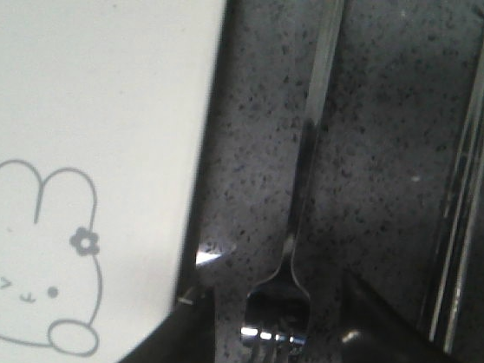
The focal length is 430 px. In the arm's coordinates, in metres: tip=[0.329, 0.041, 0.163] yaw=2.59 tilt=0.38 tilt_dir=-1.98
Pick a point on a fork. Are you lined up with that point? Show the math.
Fork: at (275, 326)
Where the gripper would land: (288, 284)
Error right in the image ≈ -0.004 m
Error up in the image ≈ -0.016 m
Image right, in the arm's axes = (cos(yaw), sin(yaw)) = (cos(2.59), sin(2.59)) = (-0.852, 0.524)
Image up, in the arm's axes = (-sin(yaw), cos(yaw)) = (-0.524, -0.852)
Move = error right × image right + error up × image up = -0.004 × (-0.852, 0.524) + (-0.016) × (-0.524, -0.852) = (0.012, 0.012) m
Target = tip + move = (0.329, 0.041) + (0.012, 0.012) = (0.341, 0.053) m
Distance to move = √(0.012² + 0.012²) = 0.017 m
Lined up (within 0.02 m)? 0.017 < 0.02, so yes
